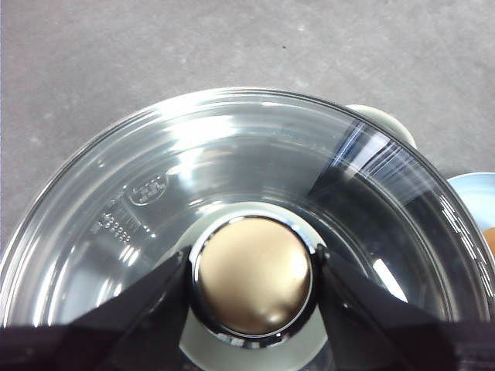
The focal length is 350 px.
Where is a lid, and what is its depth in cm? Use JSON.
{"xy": [196, 156], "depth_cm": 18.3}
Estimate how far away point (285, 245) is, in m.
0.111
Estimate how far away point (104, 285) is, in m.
0.172
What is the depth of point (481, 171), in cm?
36.5
